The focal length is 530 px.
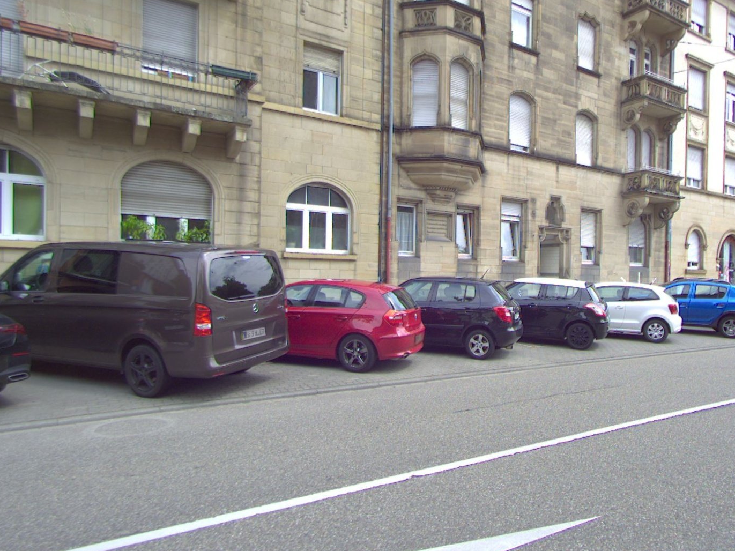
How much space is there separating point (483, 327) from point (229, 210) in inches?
271

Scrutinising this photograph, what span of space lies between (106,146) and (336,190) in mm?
5875

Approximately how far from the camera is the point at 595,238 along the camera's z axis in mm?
20727

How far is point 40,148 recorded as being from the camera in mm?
11358

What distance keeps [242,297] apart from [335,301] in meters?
2.00

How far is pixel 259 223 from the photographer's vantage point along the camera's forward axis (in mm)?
13970

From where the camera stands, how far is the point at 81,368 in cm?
791

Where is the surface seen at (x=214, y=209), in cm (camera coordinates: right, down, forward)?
(-364, -152, 1304)

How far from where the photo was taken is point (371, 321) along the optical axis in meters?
8.46

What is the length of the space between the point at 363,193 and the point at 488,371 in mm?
8188

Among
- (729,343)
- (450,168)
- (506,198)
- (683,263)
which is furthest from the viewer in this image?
(683,263)

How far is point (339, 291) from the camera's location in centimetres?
983

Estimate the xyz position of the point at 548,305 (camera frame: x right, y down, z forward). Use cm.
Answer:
(417, 66, 1180)

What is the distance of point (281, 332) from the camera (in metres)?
7.91

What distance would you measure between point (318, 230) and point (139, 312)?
906 cm

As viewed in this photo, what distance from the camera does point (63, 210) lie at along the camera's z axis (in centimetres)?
1155

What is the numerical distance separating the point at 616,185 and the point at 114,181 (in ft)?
60.1

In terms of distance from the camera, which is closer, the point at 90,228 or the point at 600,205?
the point at 90,228

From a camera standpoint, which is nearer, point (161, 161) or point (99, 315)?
point (99, 315)

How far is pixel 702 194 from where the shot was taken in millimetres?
24463

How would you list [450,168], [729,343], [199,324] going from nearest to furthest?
[199,324] < [729,343] < [450,168]

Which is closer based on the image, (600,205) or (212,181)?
(212,181)

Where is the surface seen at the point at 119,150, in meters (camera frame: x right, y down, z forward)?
(-5.36, -2.61, 12.02)
